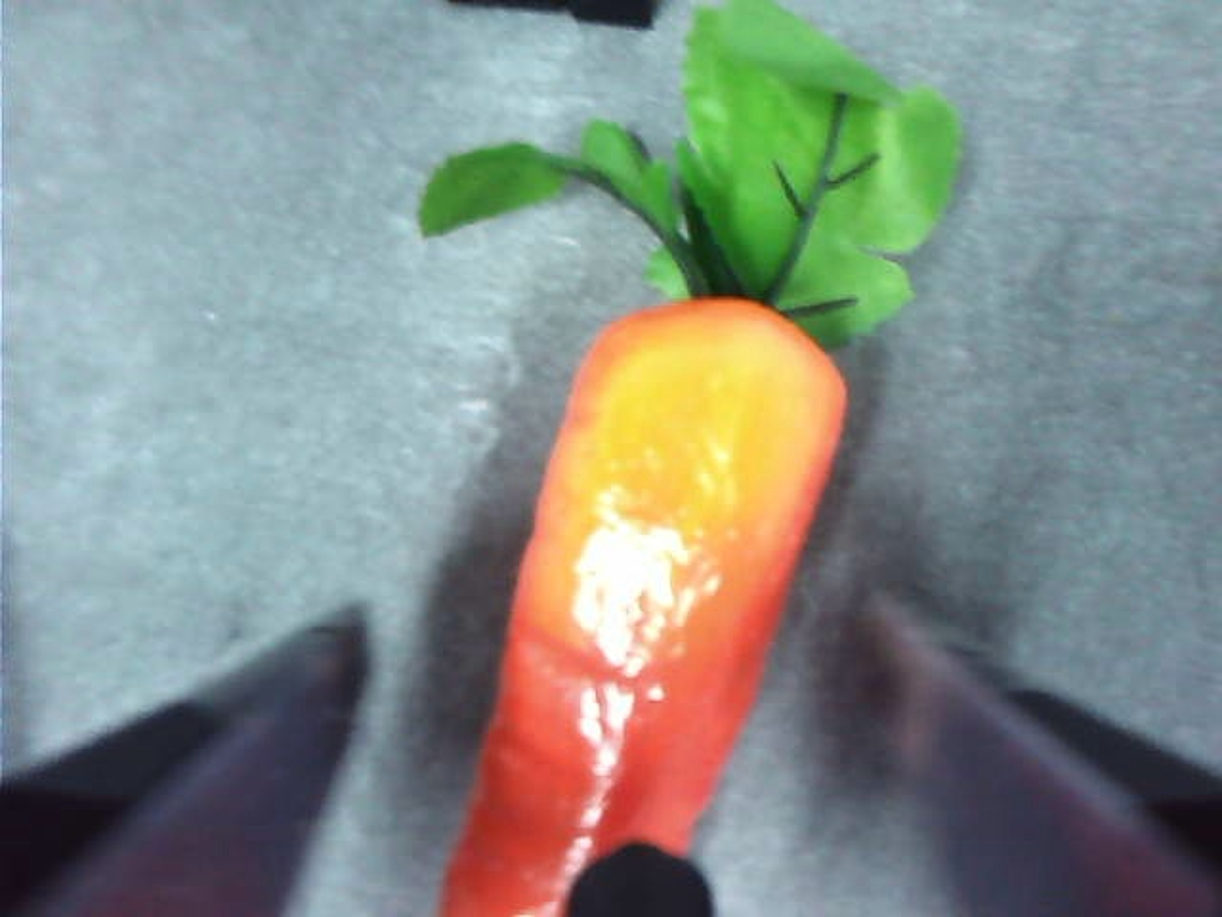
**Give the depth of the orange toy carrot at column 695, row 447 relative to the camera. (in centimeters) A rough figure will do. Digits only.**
11

